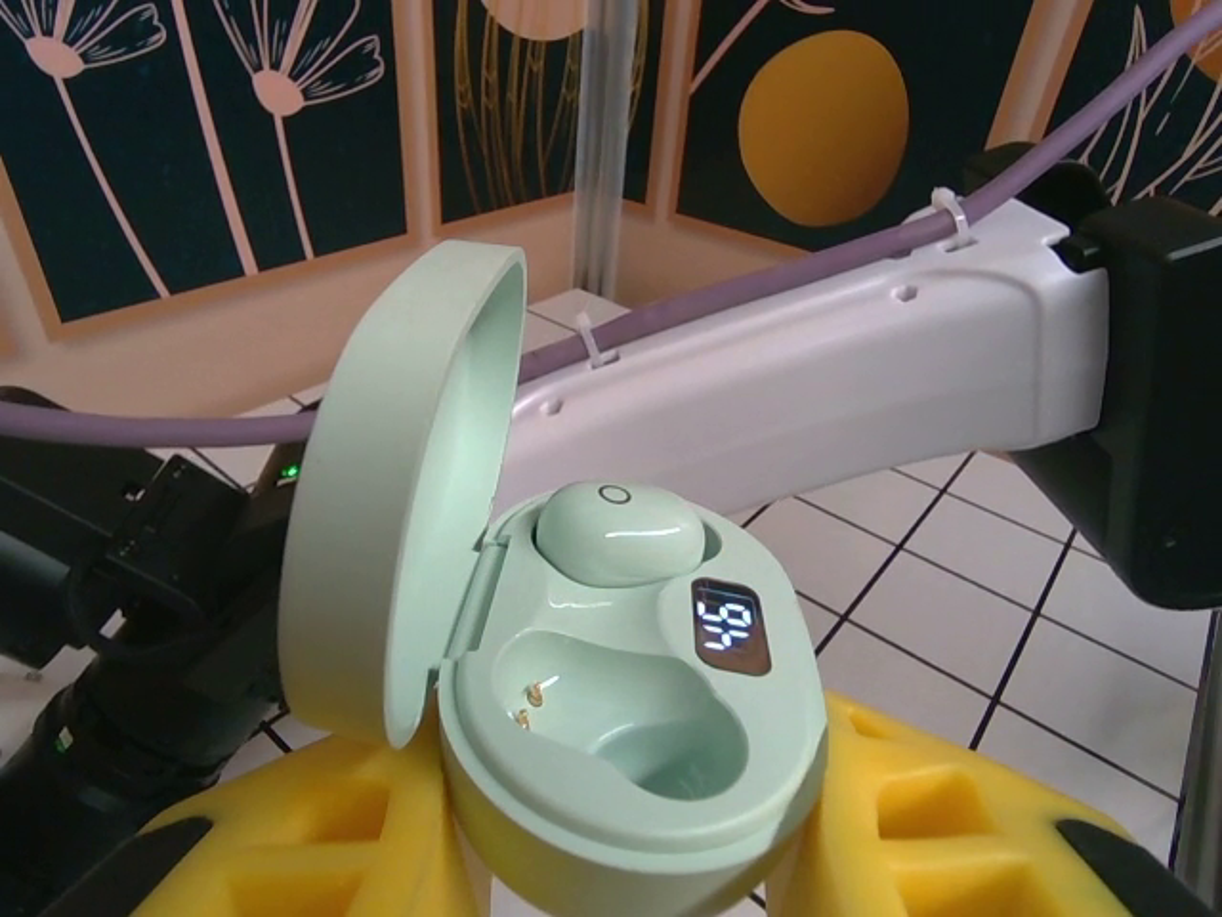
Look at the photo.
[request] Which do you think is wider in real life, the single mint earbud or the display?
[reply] The single mint earbud
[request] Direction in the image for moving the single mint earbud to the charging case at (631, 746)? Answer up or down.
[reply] Down
